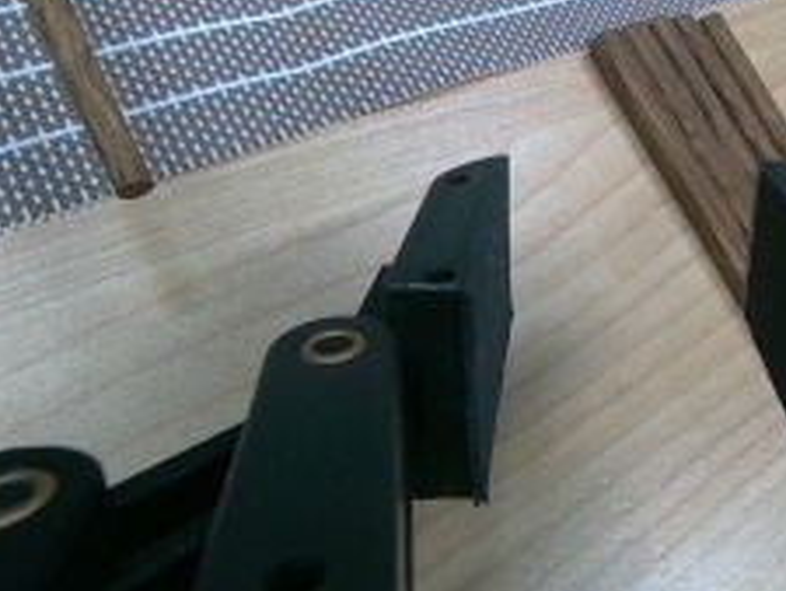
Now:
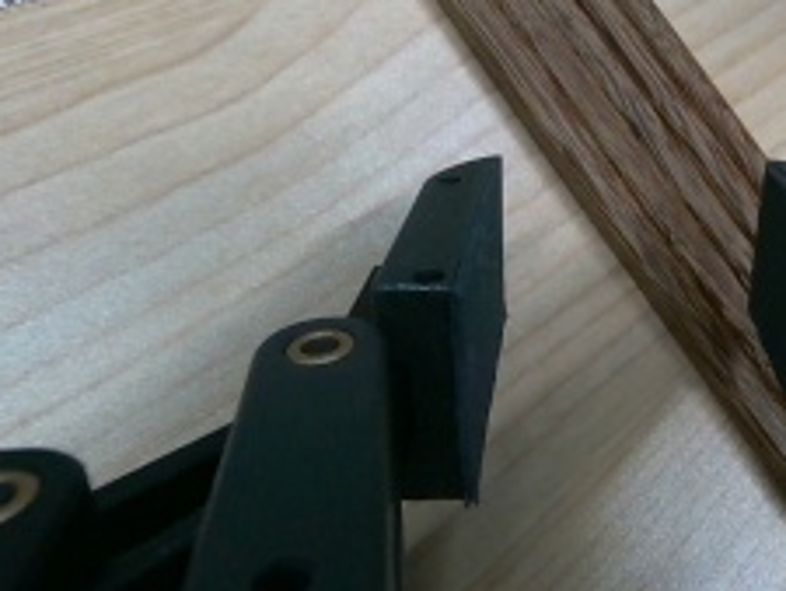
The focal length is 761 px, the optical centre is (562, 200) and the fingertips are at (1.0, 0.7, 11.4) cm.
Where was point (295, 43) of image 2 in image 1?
[539, 175]
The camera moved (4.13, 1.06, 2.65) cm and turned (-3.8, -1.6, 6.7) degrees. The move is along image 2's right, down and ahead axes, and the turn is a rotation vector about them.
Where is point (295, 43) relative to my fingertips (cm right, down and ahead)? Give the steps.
In image 1: (539, 175)
Lens distortion: small
Without the rotation = (539, 175) rotated by (3.8, 1.6, -6.7) degrees = (554, 126)
Shift in x = 554 − 295 = 259 px
Pixels from centre = 554 − 562 = -8 px
Depth = (focal length × move right − pixels from centre × move ahead) / shift = (761 × 4.13 − (-8) × 2.65) / 259 = (3142.93 − (-21.2)) / 259 = 3164.13 / 259 = 12.2 cm
Right of the camera = (x − centre x) × depth / focal length = (295 − 562) × 12.2 / 761 = -4.3 cm
Down from the camera = (y − centre y) × depth / focal length = (43 − 200) × 12.2 / 761 = -2.5 cm
From the fingertips = (right, down, depth) − fingertips = (-4.3, -2.5, 12.2) − (1.0, 0.7, 11.4) = (-5.3, -3.2, 0.8) cm
Between the fingers? no
